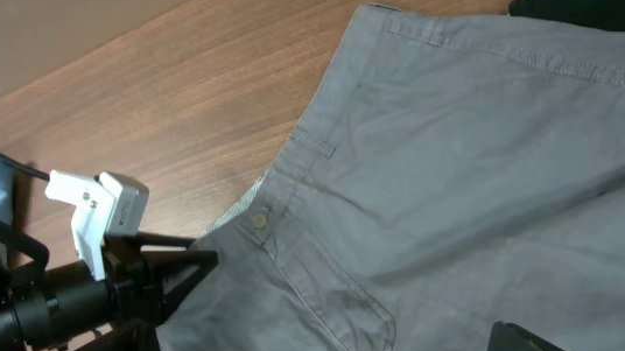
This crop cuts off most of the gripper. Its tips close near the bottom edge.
The grey cloth located at (478, 197) sits 29.9 cm from the camera.
The left-right offset of the grey cloth located at (478, 197) with respect to the end effector is 12.2 cm to the right.
